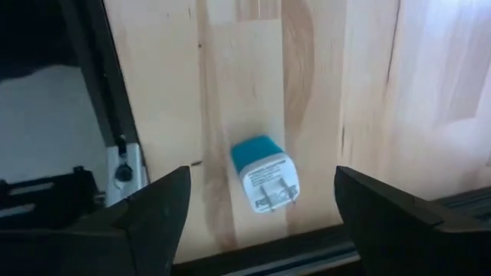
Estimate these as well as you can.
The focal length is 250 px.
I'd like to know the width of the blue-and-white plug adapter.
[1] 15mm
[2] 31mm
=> 2
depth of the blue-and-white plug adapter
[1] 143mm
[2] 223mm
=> 1
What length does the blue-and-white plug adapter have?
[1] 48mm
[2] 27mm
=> 1
